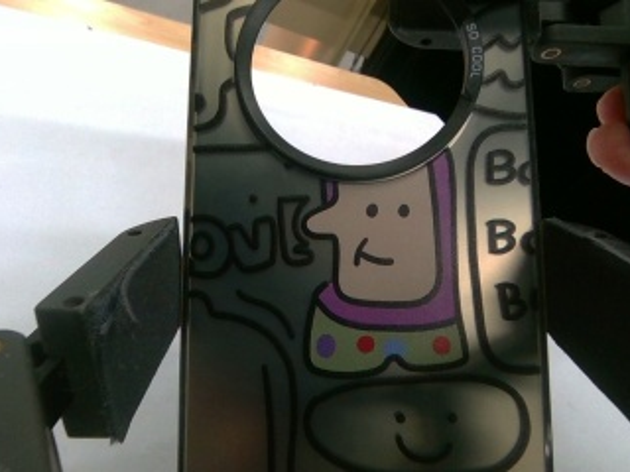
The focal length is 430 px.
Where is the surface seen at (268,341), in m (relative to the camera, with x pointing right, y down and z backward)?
(-0.010, 0.023, -0.095)

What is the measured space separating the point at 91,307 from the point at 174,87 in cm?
26.2

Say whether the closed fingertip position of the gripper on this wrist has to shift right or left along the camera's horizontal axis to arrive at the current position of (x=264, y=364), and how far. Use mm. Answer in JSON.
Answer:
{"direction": "left", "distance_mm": 20}

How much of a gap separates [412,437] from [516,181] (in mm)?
60

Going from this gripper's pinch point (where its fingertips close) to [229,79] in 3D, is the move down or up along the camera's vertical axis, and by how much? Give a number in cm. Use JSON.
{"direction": "up", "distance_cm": 3.9}

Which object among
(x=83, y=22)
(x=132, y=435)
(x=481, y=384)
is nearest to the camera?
(x=481, y=384)

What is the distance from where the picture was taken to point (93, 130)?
22.8cm

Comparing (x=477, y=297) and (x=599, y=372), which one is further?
(x=477, y=297)

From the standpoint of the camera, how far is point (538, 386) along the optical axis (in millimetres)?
82

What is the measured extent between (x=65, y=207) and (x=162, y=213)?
0.042 metres

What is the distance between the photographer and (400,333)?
95mm

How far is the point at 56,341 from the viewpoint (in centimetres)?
6.7

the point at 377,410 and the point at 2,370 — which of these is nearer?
the point at 2,370

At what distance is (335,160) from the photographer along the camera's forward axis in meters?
0.335

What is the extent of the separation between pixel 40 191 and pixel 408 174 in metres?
0.169

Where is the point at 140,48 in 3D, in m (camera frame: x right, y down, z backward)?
(-0.126, -0.136, -0.308)

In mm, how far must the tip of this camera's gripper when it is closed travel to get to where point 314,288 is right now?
21

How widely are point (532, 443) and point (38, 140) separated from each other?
23.3 centimetres

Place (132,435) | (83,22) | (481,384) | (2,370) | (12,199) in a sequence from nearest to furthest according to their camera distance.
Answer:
(2,370)
(481,384)
(132,435)
(12,199)
(83,22)

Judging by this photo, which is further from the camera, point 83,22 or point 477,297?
point 83,22

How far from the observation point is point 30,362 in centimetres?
6.3

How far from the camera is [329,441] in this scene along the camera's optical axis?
0.307 feet

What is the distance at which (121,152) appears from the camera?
0.228 m

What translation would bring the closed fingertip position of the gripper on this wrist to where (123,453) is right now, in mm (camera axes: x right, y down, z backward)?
(-71, 68, -25)

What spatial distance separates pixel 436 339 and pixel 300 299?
0.030m

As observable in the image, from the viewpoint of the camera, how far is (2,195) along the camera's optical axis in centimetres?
17.7

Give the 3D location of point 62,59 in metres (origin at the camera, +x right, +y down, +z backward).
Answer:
(-0.153, -0.107, -0.256)
